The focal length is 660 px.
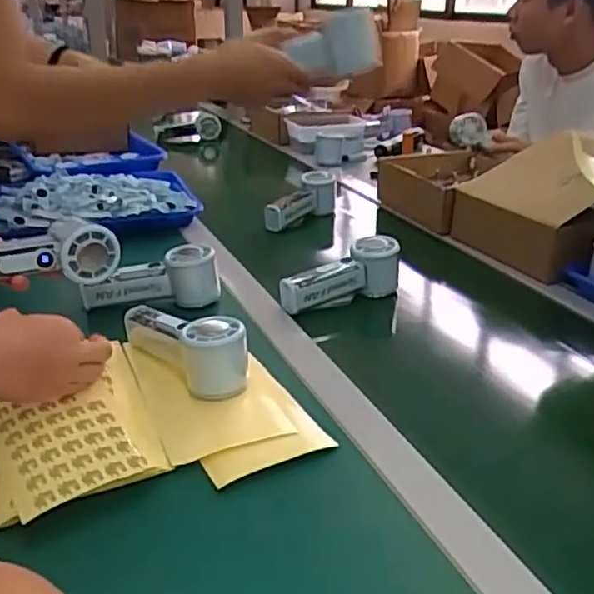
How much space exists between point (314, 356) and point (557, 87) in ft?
3.44

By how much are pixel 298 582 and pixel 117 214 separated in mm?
620

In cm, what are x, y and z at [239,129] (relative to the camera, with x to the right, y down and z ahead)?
(-14.2, -41.4, 163.5)

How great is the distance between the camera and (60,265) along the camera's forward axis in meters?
0.62

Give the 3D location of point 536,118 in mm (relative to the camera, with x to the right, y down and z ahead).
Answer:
(540, -403, 1490)

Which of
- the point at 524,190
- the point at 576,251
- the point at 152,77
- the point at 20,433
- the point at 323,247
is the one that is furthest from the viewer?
the point at 323,247

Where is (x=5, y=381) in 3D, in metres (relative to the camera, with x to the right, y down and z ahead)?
(-0.208, 0.061, 0.474)

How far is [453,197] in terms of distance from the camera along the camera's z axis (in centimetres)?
91.7

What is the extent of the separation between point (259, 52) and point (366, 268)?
0.877 ft

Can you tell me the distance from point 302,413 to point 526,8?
1.08 meters

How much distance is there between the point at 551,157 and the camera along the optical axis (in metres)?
0.88

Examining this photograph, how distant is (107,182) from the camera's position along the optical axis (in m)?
1.06

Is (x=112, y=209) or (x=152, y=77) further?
(x=112, y=209)

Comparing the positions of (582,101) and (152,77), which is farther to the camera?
(582,101)

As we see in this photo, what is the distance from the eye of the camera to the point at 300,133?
1389 millimetres

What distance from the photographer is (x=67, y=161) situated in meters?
1.22

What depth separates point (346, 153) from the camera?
4.447 ft

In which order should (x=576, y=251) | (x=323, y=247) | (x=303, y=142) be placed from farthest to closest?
(x=303, y=142), (x=323, y=247), (x=576, y=251)

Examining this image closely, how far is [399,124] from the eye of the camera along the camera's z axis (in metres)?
1.62

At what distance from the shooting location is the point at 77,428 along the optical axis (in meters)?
0.53

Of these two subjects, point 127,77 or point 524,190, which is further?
point 524,190

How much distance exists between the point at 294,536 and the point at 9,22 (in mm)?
643

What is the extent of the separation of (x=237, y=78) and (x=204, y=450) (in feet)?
1.30
